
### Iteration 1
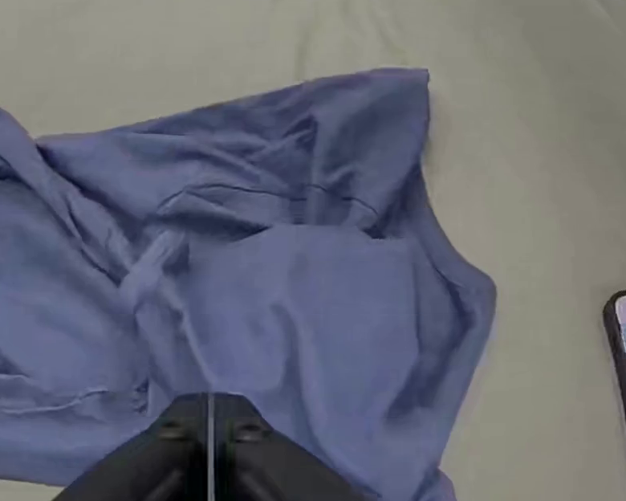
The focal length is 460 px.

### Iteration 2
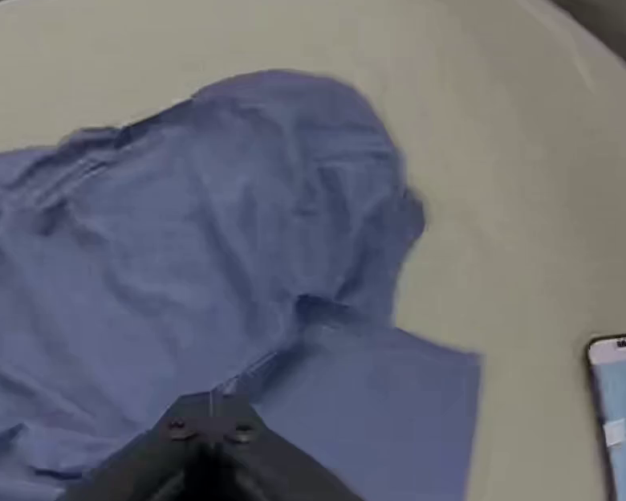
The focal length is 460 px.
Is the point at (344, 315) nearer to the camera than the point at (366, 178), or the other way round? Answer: Of the point at (366, 178) and the point at (344, 315), the one in front from the camera's view is the point at (344, 315).
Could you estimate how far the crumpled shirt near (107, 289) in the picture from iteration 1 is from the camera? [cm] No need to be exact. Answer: By my estimate, the crumpled shirt near (107, 289) in the picture from iteration 1 is 27cm from the camera.
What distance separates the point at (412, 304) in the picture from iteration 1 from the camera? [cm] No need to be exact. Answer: The camera sees the point at (412, 304) in the picture from iteration 1 at a depth of 26cm.
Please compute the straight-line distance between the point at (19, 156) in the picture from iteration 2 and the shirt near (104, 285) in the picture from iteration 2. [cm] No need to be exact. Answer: The 3D distance between the point at (19, 156) in the picture from iteration 2 and the shirt near (104, 285) in the picture from iteration 2 comes to 27cm.
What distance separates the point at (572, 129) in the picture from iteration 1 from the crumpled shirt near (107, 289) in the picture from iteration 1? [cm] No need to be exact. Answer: A straight line from the point at (572, 129) in the picture from iteration 1 to the crumpled shirt near (107, 289) in the picture from iteration 1 would be 38cm long.
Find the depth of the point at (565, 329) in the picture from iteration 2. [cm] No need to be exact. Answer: The z-distance from the camera to the point at (565, 329) in the picture from iteration 2 is 33cm.
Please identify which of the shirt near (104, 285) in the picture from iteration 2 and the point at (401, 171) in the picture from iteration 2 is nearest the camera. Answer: For the shirt near (104, 285) in the picture from iteration 2 versus the point at (401, 171) in the picture from iteration 2, closer to the camera is the shirt near (104, 285) in the picture from iteration 2.
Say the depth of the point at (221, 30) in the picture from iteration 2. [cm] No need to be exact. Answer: The point at (221, 30) in the picture from iteration 2 appears at a camera distance of 70cm.
